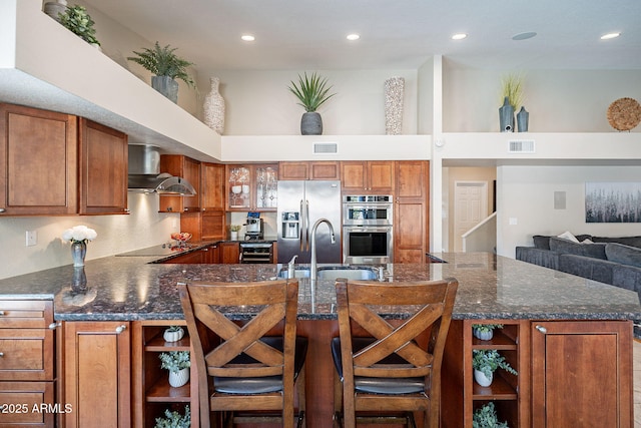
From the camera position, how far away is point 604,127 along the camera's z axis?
16.3ft

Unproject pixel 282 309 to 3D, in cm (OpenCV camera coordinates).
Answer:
(-14, 34, 120)

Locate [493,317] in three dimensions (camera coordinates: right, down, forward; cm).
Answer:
(73, 44, 141)

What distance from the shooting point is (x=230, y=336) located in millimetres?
1211

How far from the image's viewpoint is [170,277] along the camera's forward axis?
2.11m

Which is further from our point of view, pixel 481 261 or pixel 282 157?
pixel 282 157

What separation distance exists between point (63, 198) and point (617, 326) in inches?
122

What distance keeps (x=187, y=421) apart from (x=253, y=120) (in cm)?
421

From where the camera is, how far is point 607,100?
16.2 ft

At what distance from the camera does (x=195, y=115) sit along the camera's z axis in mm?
4914

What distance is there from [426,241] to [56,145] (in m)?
3.92

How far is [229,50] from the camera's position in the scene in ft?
13.6

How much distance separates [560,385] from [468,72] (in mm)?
4590

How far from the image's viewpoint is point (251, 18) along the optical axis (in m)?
3.33

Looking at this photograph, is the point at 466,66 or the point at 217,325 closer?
the point at 217,325

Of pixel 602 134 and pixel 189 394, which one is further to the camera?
pixel 602 134

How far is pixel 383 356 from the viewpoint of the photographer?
1.21 m

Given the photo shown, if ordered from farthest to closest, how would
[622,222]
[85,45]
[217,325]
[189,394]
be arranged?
[622,222] > [85,45] > [189,394] > [217,325]

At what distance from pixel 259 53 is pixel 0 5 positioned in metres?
3.06

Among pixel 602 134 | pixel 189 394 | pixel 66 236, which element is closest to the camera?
pixel 189 394

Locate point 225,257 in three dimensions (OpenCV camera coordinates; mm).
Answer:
(-1330, 605, 4672)

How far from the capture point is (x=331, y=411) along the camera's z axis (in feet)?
5.58

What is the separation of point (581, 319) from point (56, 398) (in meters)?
2.43
